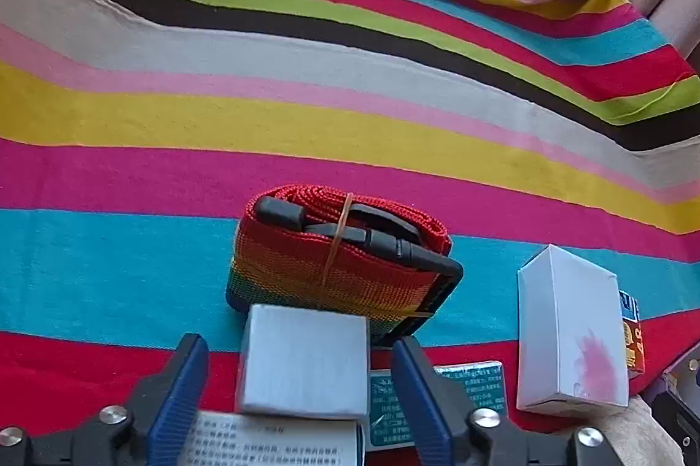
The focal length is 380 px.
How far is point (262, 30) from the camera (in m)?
0.256
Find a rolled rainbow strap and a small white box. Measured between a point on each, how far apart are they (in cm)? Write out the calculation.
Rolled rainbow strap: pixel (342, 260), depth ~ 11.8 cm
Small white box: pixel (305, 362), depth ~ 11.0 cm
Difference in the image plane ~ 3.2 cm
Depth difference = 11.8 - 11.0 = 0.8 cm
Distance = sqrt(difference in the image plane**2 + depth difference**2) = sqrt(3.2**2 + 0.8**2) = 3.3 cm
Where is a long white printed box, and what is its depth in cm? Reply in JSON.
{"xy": [271, 460], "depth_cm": 9.9}
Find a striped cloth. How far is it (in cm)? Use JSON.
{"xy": [182, 113], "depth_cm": 20.0}
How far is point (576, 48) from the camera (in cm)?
40.6
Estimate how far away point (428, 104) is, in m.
0.253
